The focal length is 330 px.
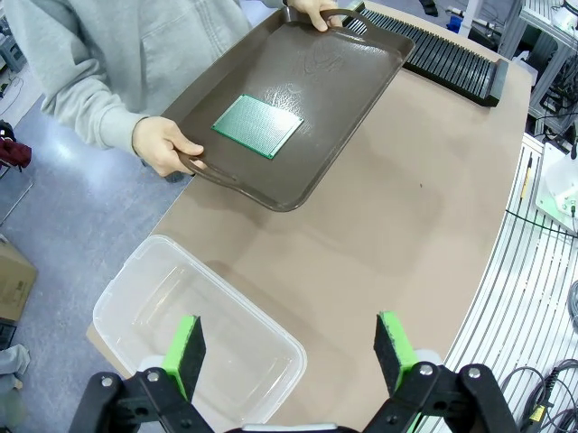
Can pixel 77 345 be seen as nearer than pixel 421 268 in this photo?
No

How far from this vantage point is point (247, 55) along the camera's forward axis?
56.5cm

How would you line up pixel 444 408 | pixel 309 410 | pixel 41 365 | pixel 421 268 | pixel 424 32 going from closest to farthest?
pixel 444 408 < pixel 309 410 < pixel 421 268 < pixel 424 32 < pixel 41 365

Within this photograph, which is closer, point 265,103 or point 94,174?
point 265,103

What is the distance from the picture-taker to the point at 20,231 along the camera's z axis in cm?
166.6

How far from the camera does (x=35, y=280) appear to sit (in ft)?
4.99

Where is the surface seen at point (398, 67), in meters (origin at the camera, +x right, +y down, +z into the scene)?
(0.186, -0.261, 0.491)

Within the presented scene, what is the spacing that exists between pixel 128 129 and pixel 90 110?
0.10 metres

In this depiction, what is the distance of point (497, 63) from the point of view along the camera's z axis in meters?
0.67

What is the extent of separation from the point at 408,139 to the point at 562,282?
563 mm

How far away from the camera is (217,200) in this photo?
0.63 metres

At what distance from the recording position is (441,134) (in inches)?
25.27

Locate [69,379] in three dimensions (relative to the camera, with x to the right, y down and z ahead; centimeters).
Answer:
(-115.6, 83.7, 129.6)

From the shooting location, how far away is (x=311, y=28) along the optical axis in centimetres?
57.4

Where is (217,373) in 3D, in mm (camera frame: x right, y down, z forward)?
(-123, 262, 508)

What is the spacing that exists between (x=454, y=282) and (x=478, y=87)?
0.49 metres

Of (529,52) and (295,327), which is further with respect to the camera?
(529,52)

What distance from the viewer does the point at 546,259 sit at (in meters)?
0.65

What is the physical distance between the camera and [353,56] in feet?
1.71

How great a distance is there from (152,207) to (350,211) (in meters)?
1.32

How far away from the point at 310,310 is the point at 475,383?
0.47 metres

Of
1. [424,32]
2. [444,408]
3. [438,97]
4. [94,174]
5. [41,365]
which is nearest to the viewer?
[444,408]

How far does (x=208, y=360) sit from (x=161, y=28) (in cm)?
62.4
